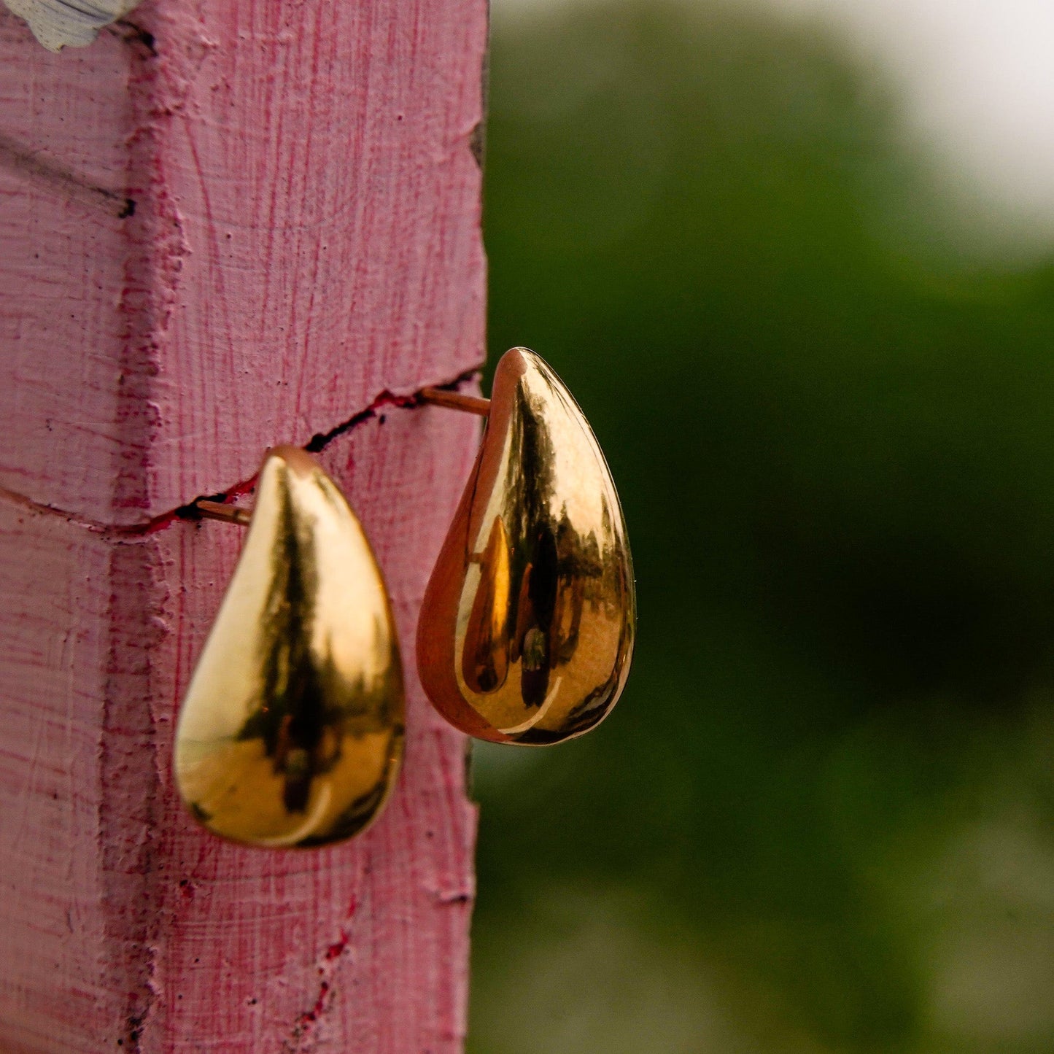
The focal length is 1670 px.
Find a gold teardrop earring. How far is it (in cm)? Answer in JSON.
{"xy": [295, 675], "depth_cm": 10.1}
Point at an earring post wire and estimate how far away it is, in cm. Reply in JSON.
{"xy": [456, 400], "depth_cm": 12.9}
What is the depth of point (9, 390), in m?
0.118
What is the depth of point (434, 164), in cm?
12.9
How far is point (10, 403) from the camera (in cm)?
11.8
